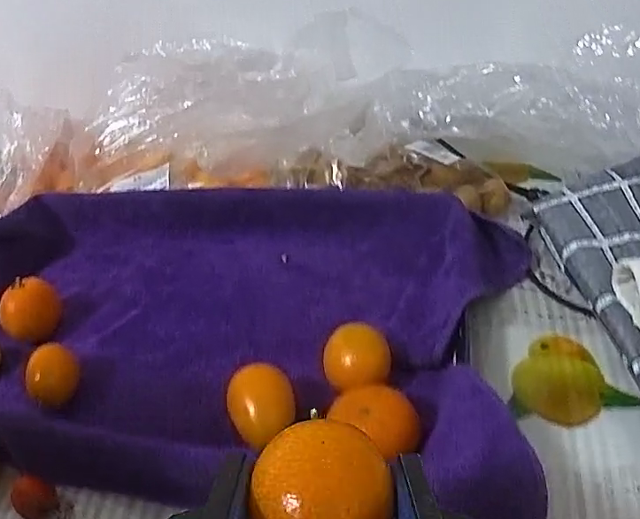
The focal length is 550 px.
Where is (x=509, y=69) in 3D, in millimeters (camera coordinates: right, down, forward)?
(113, -117, 302)

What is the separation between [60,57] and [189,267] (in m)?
0.281

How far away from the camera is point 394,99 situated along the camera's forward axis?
1.109 feet

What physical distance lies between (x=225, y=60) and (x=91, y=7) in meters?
0.159

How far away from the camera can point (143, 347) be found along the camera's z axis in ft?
0.989

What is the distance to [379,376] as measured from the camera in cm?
24.5

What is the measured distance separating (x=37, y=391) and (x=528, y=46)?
0.421 meters

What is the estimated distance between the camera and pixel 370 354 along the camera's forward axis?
247 mm

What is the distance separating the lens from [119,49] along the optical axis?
450 millimetres

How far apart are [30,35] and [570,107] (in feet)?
1.554

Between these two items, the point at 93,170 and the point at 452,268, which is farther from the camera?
the point at 93,170

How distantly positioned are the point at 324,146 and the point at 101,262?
181 mm

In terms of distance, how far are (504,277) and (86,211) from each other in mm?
307

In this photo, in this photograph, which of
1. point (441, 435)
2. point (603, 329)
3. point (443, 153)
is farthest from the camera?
point (443, 153)

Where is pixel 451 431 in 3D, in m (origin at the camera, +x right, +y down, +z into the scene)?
(0.052, 0.067, 0.202)

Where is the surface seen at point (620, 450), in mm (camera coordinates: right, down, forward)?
(144, 87, 220)

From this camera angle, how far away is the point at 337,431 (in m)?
0.108

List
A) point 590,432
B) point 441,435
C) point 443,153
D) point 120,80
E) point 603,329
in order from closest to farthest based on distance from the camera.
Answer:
point 441,435 → point 590,432 → point 603,329 → point 443,153 → point 120,80

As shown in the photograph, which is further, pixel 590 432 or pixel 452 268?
pixel 452 268

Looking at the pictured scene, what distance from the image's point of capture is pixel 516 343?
0.286 meters

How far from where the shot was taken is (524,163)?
1.280 feet

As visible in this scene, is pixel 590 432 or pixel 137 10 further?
pixel 137 10

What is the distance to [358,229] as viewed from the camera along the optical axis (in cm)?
35.7
